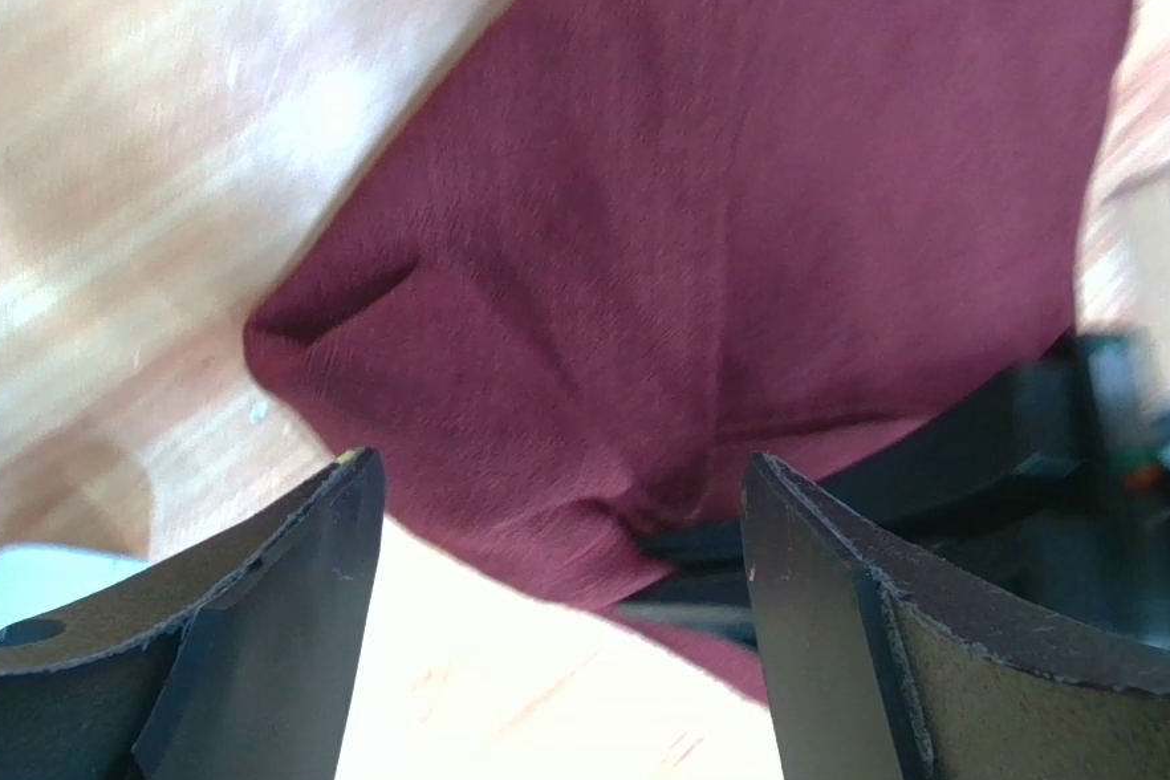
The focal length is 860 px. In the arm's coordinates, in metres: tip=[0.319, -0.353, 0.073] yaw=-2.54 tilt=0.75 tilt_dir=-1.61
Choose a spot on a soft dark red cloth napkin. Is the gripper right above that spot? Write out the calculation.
Soft dark red cloth napkin: pixel (693, 250)
Spot straight below the gripper: (459, 398)
Error right in the picture: about 0.067 m
Error up in the picture: about 0.027 m
Picture right, in the arm's axes = (cos(yaw), sin(yaw)) = (cos(-2.54), sin(-2.54)) = (-0.824, -0.566)
Picture up, in the arm's axes = (-sin(yaw), cos(yaw)) = (0.566, -0.824)
Move = error right * picture right + error up * picture up = 0.067 * (-0.824, -0.566) + 0.027 * (0.566, -0.824) = (-0.040, -0.060) m
New position = tip + move = (0.319, -0.353) + (-0.040, -0.060) = (0.279, -0.413) m
Distance to move = sqrt((-0.040)^2 + (-0.060)^2) = 0.072 m
Lined up (within 0.02 m)? 0.072 >= 0.02, so no
